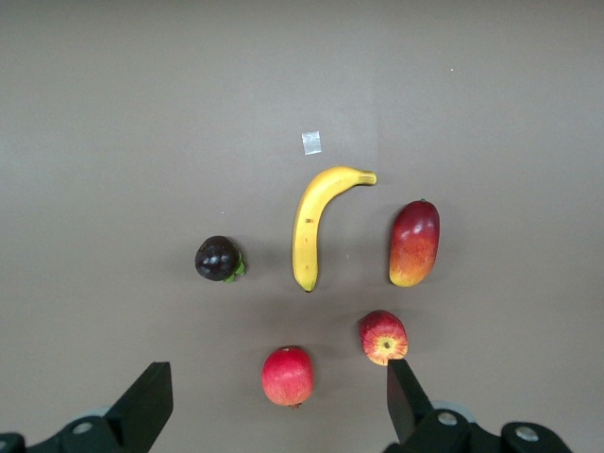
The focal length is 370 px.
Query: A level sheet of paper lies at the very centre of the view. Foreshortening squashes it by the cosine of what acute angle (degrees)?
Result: 9 deg
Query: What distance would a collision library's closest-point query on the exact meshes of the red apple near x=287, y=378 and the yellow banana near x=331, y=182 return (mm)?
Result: 86 mm
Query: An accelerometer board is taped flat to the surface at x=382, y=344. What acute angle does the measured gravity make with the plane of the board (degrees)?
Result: 86 deg
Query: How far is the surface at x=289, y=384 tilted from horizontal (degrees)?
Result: 11 deg
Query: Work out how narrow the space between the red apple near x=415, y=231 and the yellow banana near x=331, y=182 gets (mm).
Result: 49 mm
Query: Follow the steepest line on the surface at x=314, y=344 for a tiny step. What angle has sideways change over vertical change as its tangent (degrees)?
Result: 90 deg
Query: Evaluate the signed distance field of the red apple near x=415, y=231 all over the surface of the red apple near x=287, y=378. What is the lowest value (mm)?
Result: 161 mm
